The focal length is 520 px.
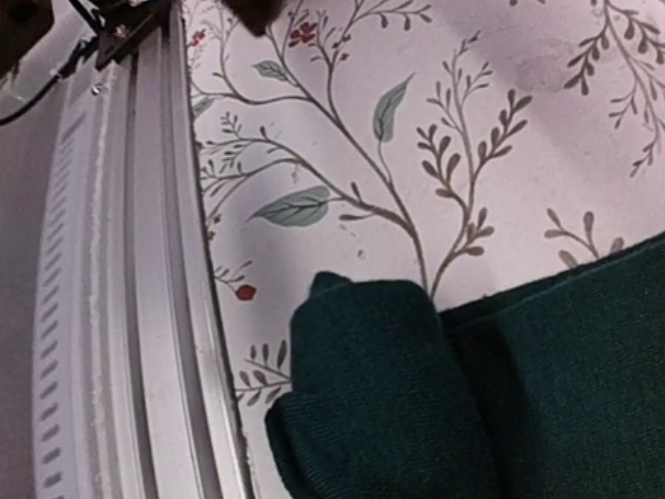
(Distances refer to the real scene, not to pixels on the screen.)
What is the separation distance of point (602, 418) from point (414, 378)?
1.61 inches

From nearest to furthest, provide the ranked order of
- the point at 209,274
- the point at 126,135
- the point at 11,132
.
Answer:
the point at 209,274 < the point at 126,135 < the point at 11,132

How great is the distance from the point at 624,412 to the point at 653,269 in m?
0.031

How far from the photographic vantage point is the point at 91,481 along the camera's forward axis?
0.566ft

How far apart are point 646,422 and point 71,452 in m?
0.206

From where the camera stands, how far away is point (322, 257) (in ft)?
0.512

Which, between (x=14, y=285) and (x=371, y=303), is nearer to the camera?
(x=371, y=303)

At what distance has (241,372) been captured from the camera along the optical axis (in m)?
0.155

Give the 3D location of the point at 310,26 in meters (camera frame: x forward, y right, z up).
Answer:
(0.215, -0.010, 0.099)

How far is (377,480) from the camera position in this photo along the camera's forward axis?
82 mm

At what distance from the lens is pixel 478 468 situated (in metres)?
0.085

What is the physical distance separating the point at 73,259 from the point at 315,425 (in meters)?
0.205

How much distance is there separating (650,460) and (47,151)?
392 mm

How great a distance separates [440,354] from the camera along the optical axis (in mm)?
93

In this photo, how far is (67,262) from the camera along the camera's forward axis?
0.813 feet

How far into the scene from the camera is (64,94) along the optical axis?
375mm

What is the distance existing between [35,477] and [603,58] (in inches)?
10.95

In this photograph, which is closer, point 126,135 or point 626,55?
point 626,55

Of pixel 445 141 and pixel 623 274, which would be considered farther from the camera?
pixel 445 141

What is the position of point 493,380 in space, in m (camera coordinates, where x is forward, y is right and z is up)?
(0.106, 0.035, -0.028)

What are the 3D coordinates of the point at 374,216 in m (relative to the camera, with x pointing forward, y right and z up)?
(0.152, 0.012, 0.010)

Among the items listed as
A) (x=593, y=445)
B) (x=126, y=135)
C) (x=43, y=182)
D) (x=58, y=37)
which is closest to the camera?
(x=593, y=445)

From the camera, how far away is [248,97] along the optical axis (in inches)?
8.50
